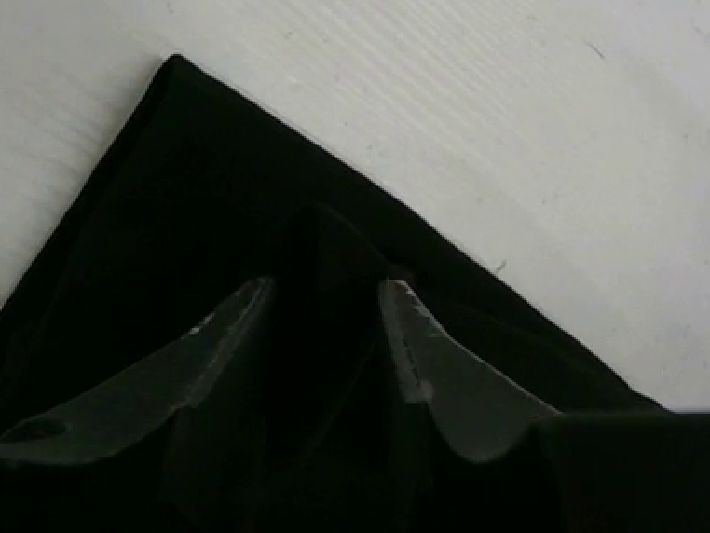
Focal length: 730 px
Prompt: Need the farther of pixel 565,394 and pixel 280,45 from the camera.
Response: Pixel 565,394

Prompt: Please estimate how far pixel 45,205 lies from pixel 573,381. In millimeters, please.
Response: 168 mm

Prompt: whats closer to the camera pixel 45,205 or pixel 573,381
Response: Pixel 45,205

